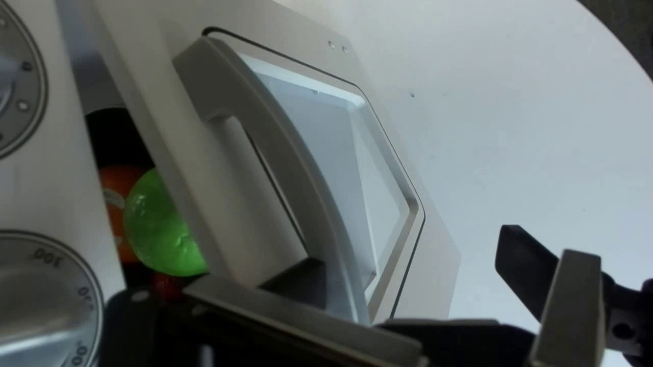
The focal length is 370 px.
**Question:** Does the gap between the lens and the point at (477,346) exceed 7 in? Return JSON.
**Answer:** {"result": false}

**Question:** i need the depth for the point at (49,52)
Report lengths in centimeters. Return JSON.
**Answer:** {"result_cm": 12.2}

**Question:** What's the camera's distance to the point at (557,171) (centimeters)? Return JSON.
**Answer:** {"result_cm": 38.9}

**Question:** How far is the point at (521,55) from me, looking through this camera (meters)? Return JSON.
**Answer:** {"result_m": 0.386}

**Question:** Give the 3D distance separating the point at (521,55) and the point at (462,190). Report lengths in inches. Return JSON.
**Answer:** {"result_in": 6.1}

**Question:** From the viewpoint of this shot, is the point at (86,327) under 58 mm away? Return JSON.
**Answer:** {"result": false}

